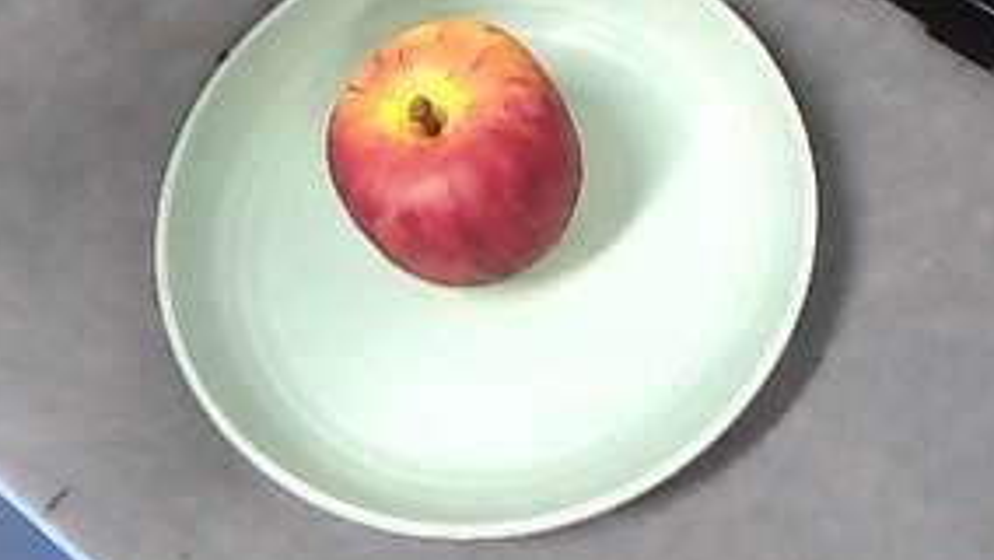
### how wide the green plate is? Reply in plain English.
The green plate is roughly 198 mm across.

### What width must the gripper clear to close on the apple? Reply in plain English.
The apple is roughly 65 mm across.

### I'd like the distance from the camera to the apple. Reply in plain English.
The depth of the apple is 431 mm.

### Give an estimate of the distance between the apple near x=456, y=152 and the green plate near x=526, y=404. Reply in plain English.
The apple near x=456, y=152 and the green plate near x=526, y=404 are 85 mm apart.

